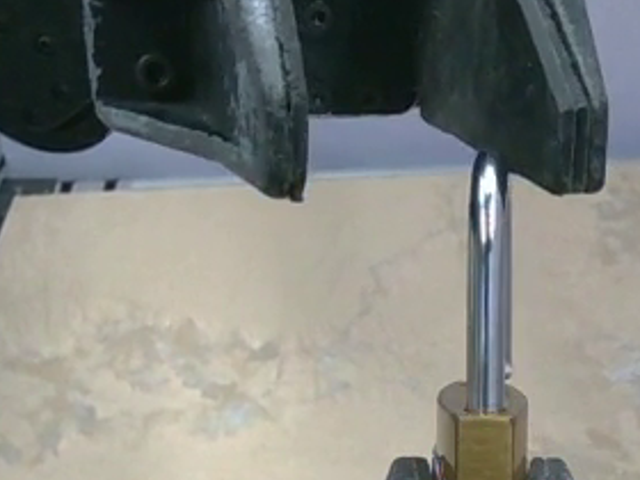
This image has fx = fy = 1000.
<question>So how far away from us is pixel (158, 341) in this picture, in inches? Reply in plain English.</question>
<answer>The range from the camera to pixel (158, 341) is 22.1 in.</answer>
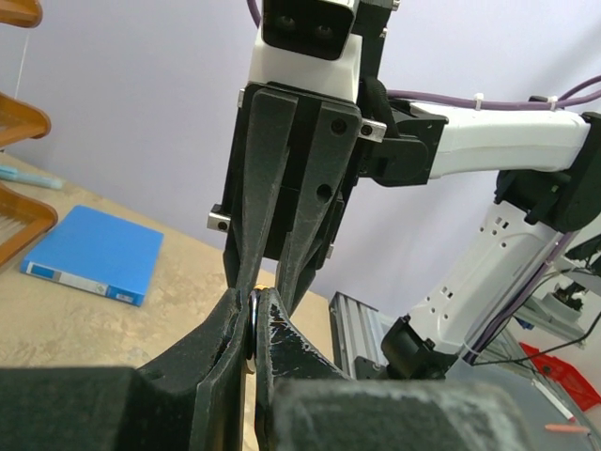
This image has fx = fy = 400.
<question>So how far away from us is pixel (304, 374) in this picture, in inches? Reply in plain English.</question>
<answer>The range from the camera to pixel (304, 374) is 3.1 in.</answer>
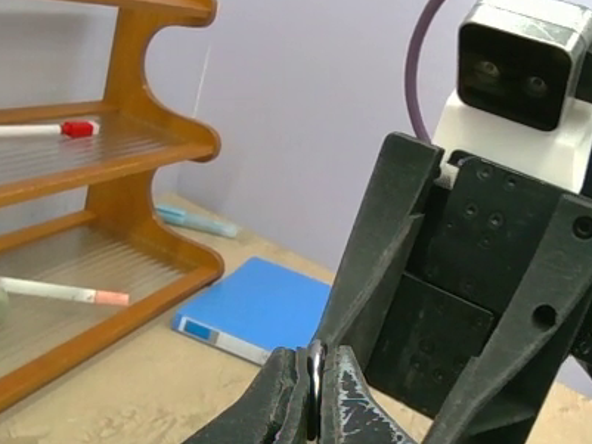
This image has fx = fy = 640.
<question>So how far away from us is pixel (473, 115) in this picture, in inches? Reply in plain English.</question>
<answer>The range from the camera to pixel (473, 115) is 9.4 in.</answer>
